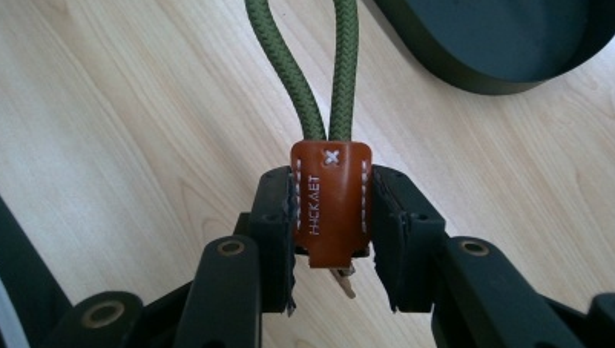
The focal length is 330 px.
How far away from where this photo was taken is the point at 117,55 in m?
0.224

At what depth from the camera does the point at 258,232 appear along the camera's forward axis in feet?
0.244

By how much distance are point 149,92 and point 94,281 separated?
5.07 inches

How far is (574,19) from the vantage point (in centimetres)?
24.9

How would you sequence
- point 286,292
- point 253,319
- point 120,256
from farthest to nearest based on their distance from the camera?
point 120,256
point 286,292
point 253,319

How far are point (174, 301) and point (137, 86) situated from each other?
200 millimetres

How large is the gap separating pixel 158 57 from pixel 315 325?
210mm

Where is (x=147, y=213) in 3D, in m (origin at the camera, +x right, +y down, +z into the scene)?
(-0.105, 0.026, 0.218)

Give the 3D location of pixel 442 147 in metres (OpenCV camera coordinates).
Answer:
(0.095, -0.018, 0.236)

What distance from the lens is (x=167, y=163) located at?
22.1cm

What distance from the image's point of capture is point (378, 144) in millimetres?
232

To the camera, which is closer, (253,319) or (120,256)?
(253,319)

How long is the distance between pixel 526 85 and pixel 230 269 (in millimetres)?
232

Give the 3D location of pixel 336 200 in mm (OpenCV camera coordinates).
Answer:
(8, 7, 95)

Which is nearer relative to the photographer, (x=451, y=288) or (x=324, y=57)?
(x=451, y=288)

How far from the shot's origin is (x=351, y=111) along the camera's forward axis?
9.9 centimetres

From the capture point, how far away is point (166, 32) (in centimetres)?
22.8

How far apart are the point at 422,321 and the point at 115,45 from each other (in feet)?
0.921

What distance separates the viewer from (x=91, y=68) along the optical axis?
0.222m

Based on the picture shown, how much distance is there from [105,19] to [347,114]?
216mm

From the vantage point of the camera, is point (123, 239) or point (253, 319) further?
point (123, 239)

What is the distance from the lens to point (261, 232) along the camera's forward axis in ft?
0.244

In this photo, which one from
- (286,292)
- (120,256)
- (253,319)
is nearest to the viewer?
(253,319)
